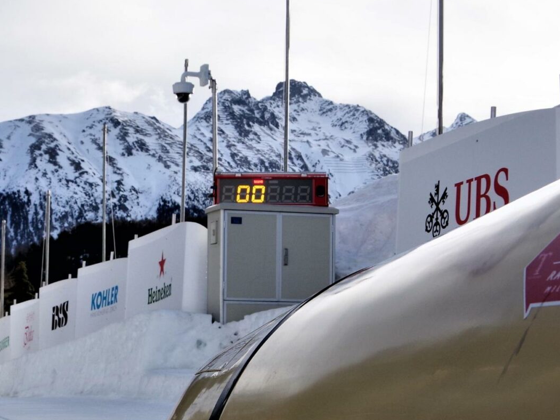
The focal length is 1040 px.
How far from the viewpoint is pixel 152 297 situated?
66.7 feet

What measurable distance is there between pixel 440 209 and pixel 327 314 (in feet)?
34.5

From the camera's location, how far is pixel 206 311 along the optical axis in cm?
1920

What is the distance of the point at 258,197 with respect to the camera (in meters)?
18.4

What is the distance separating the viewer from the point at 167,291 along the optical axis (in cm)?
1974

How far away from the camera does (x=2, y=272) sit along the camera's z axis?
37.1 metres

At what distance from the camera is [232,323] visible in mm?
18006

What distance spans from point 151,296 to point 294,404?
18692 mm

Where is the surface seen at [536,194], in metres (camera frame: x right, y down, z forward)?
(0.41, -0.02, 1.78)

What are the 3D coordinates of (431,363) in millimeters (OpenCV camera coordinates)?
(226, 233, 1598)

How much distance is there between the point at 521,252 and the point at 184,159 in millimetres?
21690

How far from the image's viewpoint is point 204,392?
8.54 feet

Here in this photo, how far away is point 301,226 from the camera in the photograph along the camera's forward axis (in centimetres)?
1857

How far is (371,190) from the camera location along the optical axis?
38863mm

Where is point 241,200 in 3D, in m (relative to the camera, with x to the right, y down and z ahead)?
(-0.69, -0.16, 18.26)

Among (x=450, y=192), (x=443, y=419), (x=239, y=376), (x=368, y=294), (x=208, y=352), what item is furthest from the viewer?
(x=208, y=352)

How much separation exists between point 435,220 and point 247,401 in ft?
34.7

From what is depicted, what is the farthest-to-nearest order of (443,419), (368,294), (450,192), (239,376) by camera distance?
(450,192), (239,376), (368,294), (443,419)

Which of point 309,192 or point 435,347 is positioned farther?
point 309,192

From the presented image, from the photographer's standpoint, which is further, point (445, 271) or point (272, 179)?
point (272, 179)

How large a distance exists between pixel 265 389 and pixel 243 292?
1613 cm

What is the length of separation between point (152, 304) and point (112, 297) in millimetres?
2311
